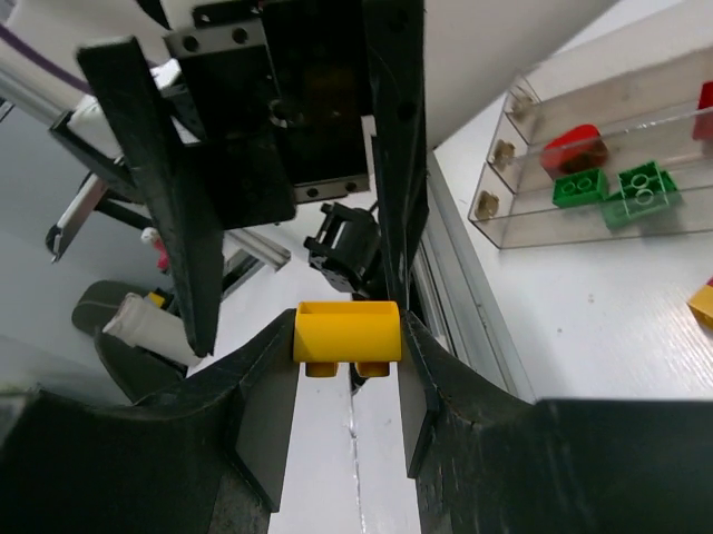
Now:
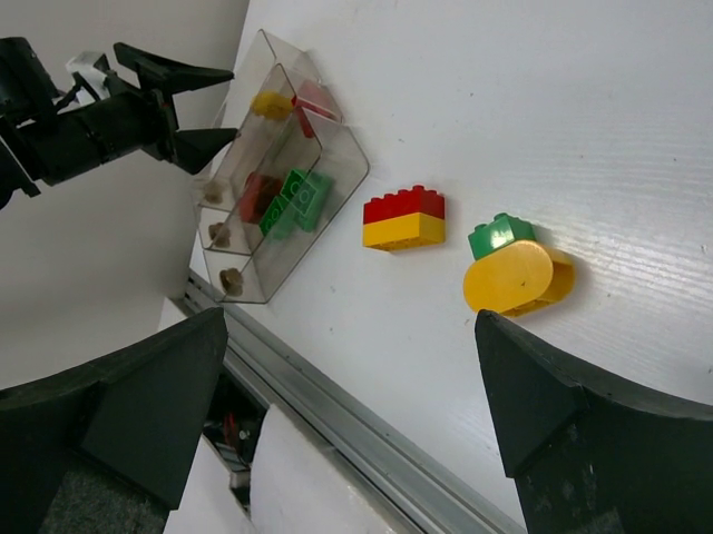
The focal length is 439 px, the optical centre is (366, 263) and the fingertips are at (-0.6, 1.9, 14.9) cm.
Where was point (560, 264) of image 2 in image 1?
out of view
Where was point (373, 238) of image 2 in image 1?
[708, 307]
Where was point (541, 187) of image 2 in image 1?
out of view
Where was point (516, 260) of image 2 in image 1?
out of view
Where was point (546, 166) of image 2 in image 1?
out of view
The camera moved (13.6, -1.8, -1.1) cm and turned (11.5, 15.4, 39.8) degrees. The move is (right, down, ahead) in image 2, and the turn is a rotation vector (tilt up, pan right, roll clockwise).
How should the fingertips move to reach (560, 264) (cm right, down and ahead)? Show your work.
Match in image 1: out of view, so can't triangulate
Depth by eye ≈ 25.8 cm
Right of the camera = (x - centre x) × depth / focal length = (560 - 366) × 25.8 / 439 = 11.4 cm
Down from the camera = (y - centre y) × depth / focal length = (264 - 263) × 25.8 / 439 = 0.1 cm
From the fingertips = (right, down, depth) - fingertips = (11.4, 0.1, 25.8) - (-0.6, 1.9, 14.9) = (12.0, -1.8, 10.9) cm
Between the fingers? no
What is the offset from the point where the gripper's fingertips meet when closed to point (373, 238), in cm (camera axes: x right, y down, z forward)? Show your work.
Match in image 1: (708, 307)
Lens distortion: small
Without the rotation = (708, 307) rotated by (-11.5, -15.4, -39.8) degrees = (538, 217)
Disparity in x = 538 - 373 = 165 px
Pixels from centre = 538 - 366 = 172 px
Depth = (focal length × move right - pixels from centre × move ahead) / disparity = (439 × 13.6 - 172 × (-1.1)) / 165 = (5970.4 - (-189.2)) / 165 = 6159.6 / 165 = 37.3 cm
Right of the camera = (x - centre x) × depth / focal length = (373 - 366) × 37.3 / 439 = 0.6 cm
Down from the camera = (y - centre y) × depth / focal length = (238 - 263) × 37.3 / 439 = -2.1 cm
From the fingertips = (right, down, depth) - fingertips = (0.6, -2.1, 37.3) - (-0.6, 1.9, 14.9) = (1.2, -4.0, 22.4) cm
Between the fingers? no
